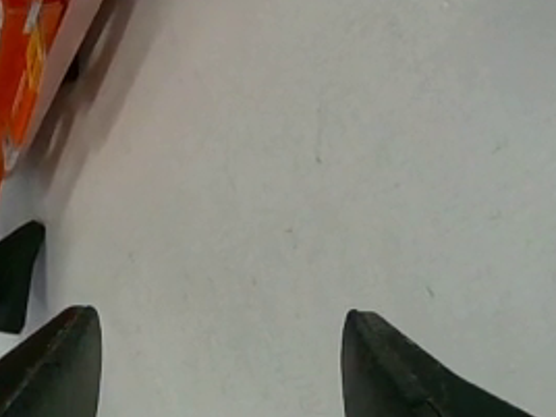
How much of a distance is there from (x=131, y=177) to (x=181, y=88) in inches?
3.02

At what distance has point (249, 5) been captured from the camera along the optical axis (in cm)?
28.5

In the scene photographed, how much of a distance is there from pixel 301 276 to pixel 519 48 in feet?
0.408

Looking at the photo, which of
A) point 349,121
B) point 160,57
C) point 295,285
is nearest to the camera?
point 349,121

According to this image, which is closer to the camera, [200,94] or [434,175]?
[434,175]

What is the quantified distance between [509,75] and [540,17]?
0.016 m

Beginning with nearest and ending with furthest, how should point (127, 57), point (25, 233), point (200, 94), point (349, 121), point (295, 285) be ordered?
point (349, 121), point (295, 285), point (200, 94), point (127, 57), point (25, 233)

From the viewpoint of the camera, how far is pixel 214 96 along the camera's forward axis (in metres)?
0.316

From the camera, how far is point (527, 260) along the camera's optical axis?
21.0cm

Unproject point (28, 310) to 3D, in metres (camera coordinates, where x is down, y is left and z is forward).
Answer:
(0.076, 0.188, 0.603)

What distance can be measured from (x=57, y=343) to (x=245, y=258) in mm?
209

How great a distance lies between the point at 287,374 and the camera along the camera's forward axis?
31.6 centimetres

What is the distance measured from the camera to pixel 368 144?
0.820ft

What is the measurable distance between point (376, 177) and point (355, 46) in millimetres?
39

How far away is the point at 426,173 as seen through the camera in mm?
233

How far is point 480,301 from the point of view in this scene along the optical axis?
22.6 centimetres

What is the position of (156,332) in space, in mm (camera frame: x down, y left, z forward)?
(63, 62, 411)

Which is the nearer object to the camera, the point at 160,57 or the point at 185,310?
the point at 160,57

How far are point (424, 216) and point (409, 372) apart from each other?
5.27 inches

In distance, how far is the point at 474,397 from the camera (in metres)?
0.098

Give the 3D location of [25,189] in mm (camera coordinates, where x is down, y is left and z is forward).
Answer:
(-13, 171, 542)

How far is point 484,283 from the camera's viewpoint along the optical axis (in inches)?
8.78

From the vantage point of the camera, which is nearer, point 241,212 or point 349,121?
point 349,121
